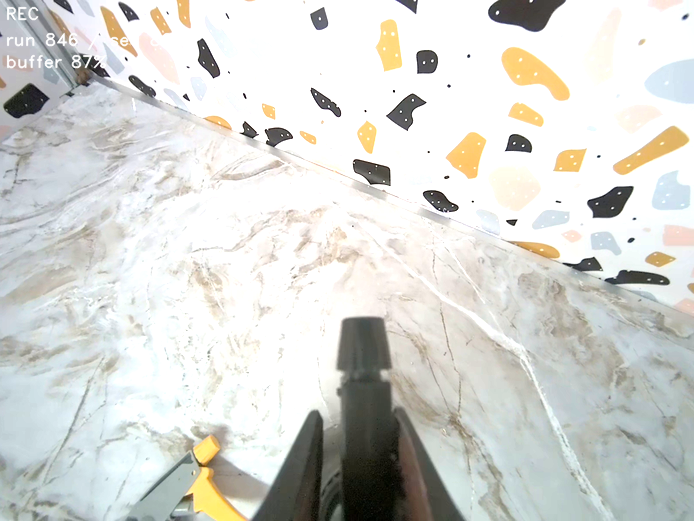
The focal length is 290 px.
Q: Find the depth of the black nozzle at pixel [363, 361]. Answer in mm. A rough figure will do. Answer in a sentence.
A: The black nozzle at pixel [363, 361] has a depth from the camera of 78 millimetres.
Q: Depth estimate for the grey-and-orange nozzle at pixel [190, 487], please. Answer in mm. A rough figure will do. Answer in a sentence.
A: The grey-and-orange nozzle at pixel [190, 487] has a depth from the camera of 220 millimetres.
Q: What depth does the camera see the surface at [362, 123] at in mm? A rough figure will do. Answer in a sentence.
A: The scene depth at the surface at [362, 123] is 354 millimetres.
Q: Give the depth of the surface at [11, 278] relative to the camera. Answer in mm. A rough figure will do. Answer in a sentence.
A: From the viewpoint of this photo, the surface at [11, 278] is 311 millimetres away.
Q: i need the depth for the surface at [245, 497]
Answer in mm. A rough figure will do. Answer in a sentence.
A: The distance between the lens and the surface at [245, 497] is 231 millimetres.
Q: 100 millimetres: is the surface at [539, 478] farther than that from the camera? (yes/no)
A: Yes.
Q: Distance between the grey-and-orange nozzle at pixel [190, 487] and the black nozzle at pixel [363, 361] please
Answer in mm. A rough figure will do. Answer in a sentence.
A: Measured point to point, the grey-and-orange nozzle at pixel [190, 487] and the black nozzle at pixel [363, 361] are 227 millimetres apart.
